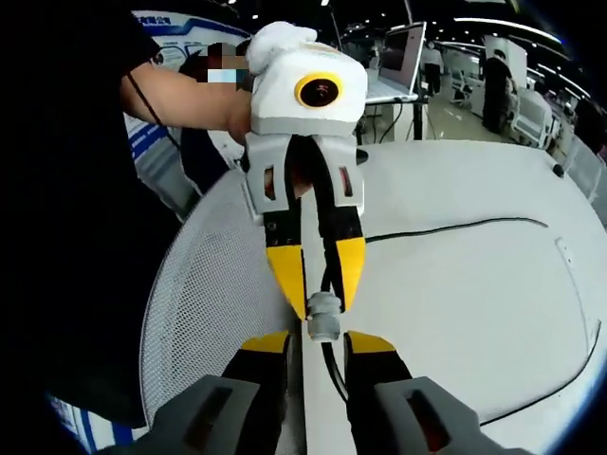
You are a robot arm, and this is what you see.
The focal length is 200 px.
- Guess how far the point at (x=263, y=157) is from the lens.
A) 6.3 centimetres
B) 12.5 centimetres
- B
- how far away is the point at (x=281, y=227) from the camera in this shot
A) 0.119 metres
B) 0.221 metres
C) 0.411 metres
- A
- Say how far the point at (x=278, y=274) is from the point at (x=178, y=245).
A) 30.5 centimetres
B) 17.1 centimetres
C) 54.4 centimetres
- B
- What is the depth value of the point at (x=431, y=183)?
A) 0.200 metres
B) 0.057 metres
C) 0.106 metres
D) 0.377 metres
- D
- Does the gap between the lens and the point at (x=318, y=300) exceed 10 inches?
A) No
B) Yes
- A
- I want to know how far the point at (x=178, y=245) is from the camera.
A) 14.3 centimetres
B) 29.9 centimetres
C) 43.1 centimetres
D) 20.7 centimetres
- D
